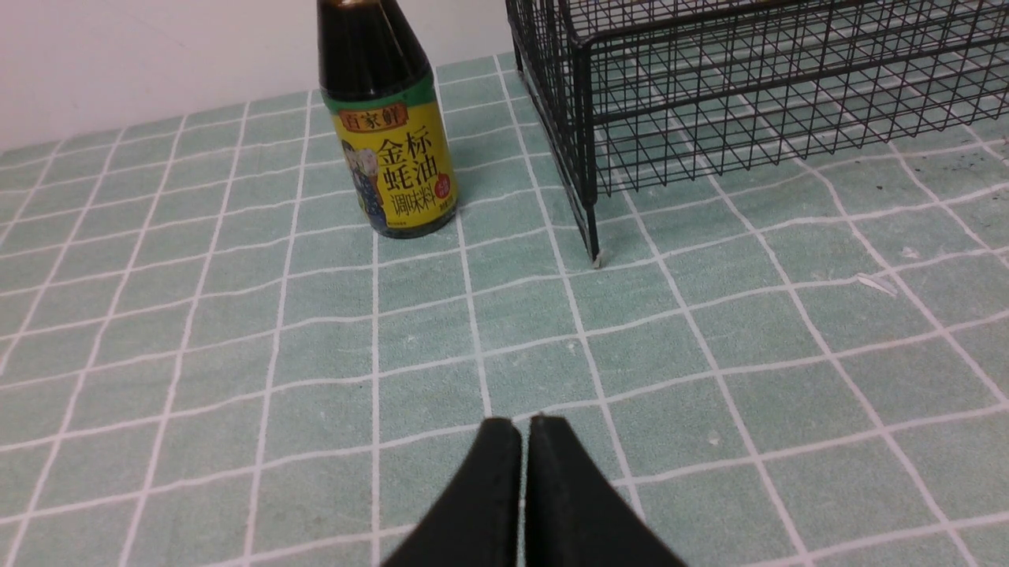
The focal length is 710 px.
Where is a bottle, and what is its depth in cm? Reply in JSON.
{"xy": [376, 77], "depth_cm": 33.4}
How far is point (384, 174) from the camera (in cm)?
36.7
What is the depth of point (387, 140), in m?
0.353
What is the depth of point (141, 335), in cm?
36.1
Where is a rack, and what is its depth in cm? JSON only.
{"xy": [765, 65], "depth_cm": 48.9}
